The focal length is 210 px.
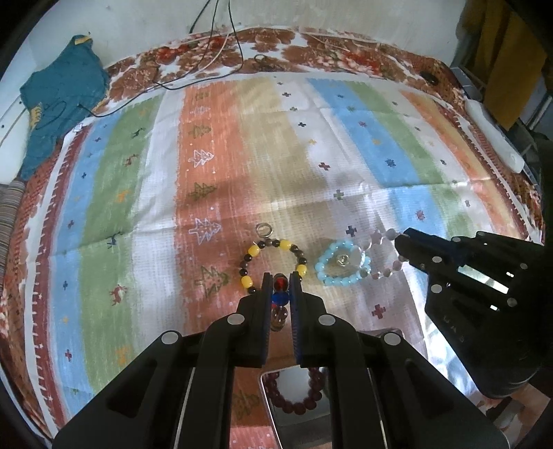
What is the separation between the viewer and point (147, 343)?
0.187m

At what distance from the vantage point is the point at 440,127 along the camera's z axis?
46.4cm

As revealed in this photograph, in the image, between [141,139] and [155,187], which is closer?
[155,187]

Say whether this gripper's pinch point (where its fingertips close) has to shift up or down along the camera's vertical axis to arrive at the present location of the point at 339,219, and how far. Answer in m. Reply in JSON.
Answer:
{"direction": "up", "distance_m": 0.046}

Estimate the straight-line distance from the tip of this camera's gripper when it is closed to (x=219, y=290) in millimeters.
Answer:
128

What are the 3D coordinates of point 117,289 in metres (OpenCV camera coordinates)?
(-0.215, 0.082, 0.211)

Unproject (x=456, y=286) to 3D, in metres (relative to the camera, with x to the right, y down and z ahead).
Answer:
(0.100, 0.034, 0.087)

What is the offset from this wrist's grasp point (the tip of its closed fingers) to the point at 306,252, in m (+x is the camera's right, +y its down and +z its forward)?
(0.033, -0.003, 0.132)

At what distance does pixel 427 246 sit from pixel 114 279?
344 millimetres

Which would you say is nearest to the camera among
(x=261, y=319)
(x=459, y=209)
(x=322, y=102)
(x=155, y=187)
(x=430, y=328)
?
(x=261, y=319)

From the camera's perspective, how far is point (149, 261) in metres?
0.233

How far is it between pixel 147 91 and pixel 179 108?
19.3cm

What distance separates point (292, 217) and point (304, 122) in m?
0.212

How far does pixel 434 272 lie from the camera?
105mm

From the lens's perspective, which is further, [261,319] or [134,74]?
[134,74]

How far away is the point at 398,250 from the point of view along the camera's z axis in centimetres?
14.9

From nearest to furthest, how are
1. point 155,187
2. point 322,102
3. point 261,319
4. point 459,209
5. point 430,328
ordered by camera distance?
1. point 261,319
2. point 430,328
3. point 155,187
4. point 459,209
5. point 322,102

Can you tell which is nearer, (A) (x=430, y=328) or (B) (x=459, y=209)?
(A) (x=430, y=328)

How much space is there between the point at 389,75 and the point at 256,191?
724 mm

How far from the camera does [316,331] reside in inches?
2.91

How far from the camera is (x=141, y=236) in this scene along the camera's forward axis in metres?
0.245

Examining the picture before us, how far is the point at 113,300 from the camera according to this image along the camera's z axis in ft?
0.670

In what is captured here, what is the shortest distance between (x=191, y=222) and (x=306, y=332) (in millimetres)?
233

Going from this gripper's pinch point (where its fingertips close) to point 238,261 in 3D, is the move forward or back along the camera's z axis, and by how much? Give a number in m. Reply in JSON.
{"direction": "forward", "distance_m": 0.120}

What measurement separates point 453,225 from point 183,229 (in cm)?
45.7

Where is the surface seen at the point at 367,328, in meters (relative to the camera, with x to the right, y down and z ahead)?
(0.107, 0.125, 0.225)

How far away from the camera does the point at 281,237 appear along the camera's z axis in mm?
269
